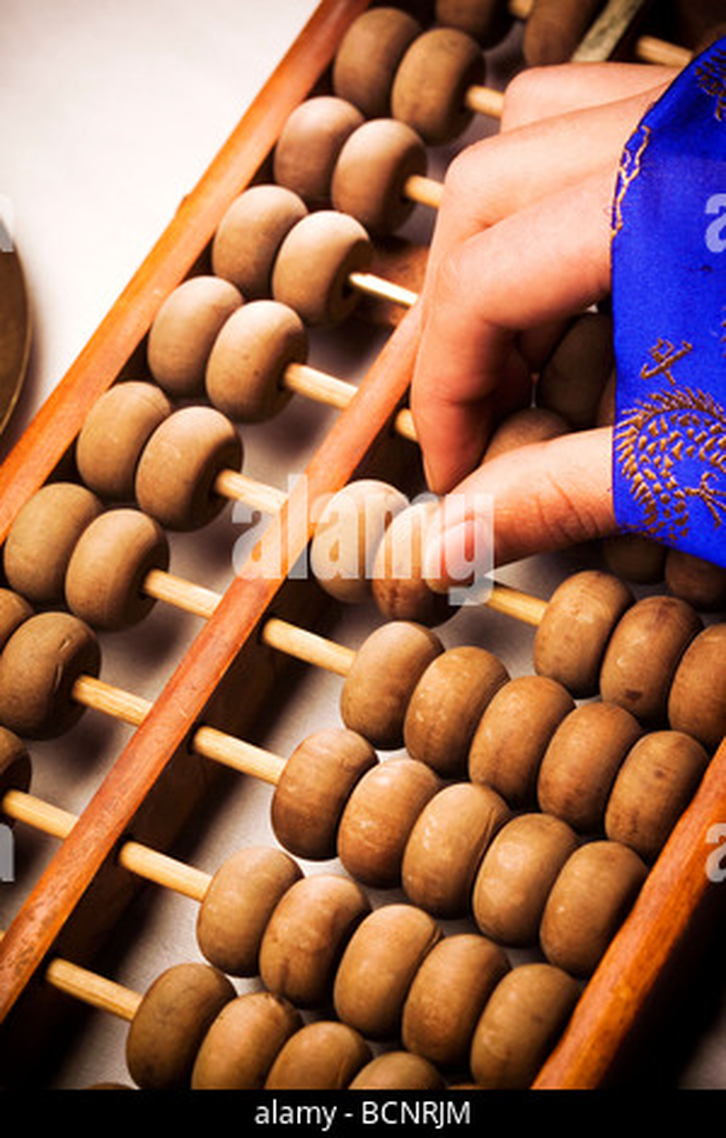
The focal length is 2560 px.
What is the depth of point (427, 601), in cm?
44.5
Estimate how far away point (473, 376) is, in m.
0.441
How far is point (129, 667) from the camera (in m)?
0.468
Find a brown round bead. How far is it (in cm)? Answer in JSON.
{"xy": [243, 906], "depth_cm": 42.0}
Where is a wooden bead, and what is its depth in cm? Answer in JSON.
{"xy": [589, 904], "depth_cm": 40.1}
